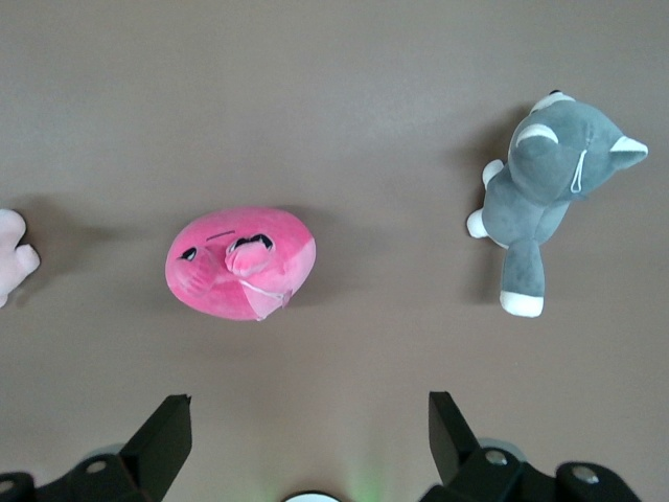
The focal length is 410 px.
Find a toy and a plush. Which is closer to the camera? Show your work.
Toy: at (19, 261), depth ≈ 56.4 cm
Plush: at (237, 264), depth ≈ 40.5 cm
Comparison: 40.5 < 56.4
Closer to the camera: plush
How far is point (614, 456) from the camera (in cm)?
68.8
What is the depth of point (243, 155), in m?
0.566
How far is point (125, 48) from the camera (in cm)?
53.1
